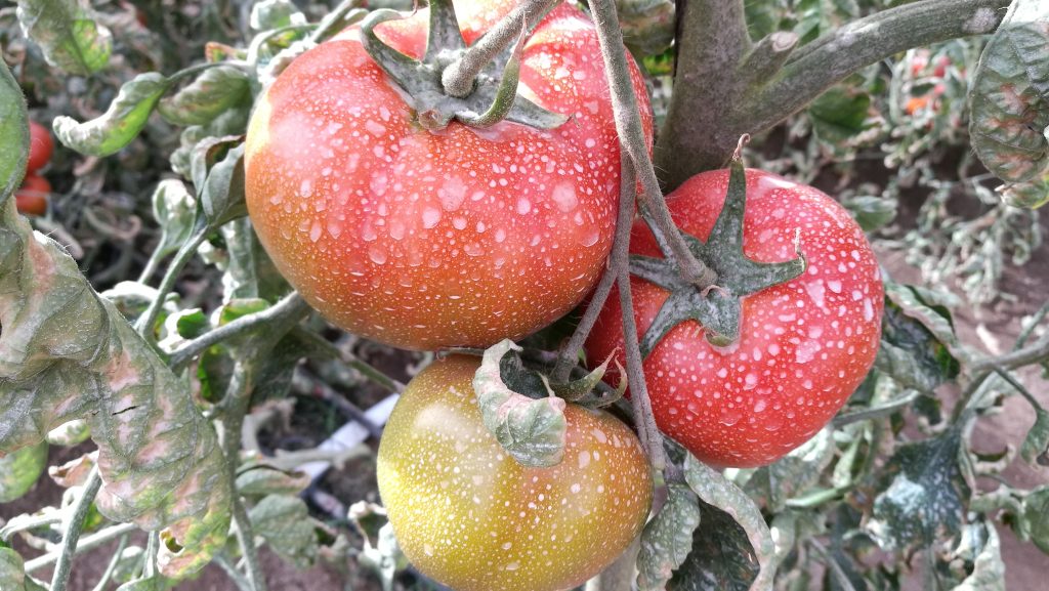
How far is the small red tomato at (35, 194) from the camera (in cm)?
60.4
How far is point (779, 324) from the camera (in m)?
0.15
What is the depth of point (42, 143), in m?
0.59
